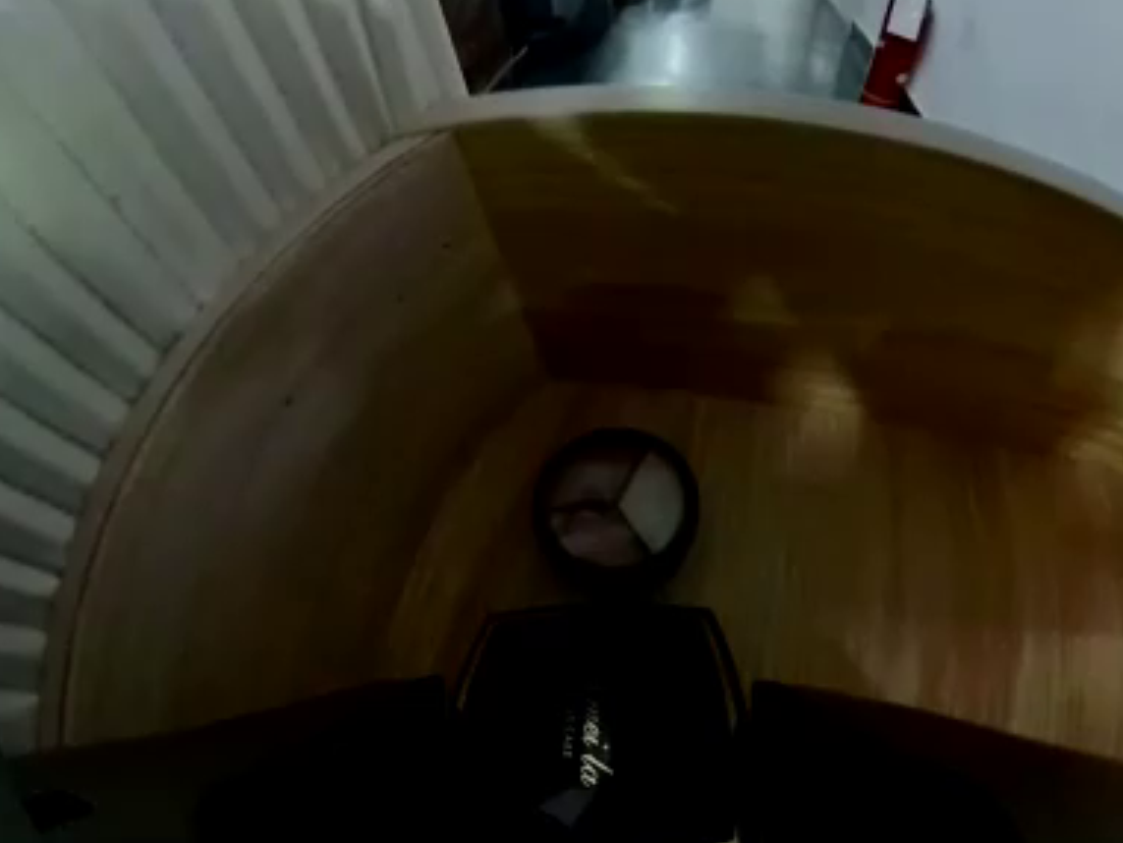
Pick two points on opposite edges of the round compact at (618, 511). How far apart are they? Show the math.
Real size ≈ 5.1 cm
Opposite edges: (534, 511), (697, 511)
Size in pixels = 697 − 534 = 163 px
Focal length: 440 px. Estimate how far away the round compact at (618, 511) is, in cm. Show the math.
Distance from the camera = focal length × real size ÷ size in pixels = 440 × 5.1 ÷ 163 = 13.8 cm
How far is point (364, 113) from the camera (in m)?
0.077
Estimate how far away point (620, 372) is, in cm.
15.8
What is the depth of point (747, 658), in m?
0.126
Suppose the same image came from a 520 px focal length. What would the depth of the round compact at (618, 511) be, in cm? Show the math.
Distance from the camera = focal length × real size ÷ size in pixels = 520 × 5.1 ÷ 163 = 16.3 cm
